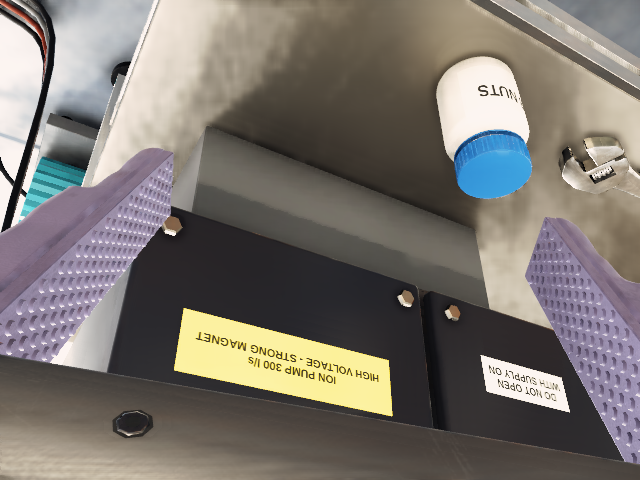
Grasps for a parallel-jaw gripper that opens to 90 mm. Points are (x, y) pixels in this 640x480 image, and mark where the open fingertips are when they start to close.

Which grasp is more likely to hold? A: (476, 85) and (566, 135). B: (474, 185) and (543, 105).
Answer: B

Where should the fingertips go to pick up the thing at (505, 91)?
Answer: [[433, 154], [542, 126]]

